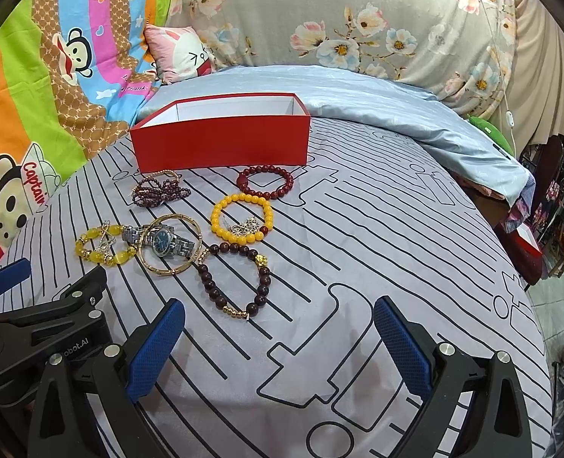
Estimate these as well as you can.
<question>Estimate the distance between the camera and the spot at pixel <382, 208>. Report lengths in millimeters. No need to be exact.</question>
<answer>228 millimeters.</answer>
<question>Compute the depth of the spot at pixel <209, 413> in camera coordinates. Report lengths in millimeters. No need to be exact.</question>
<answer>91 millimeters.</answer>
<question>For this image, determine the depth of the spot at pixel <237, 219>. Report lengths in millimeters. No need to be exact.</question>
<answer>211 millimeters.</answer>
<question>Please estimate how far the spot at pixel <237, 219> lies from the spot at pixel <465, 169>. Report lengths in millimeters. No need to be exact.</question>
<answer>539 millimeters.</answer>
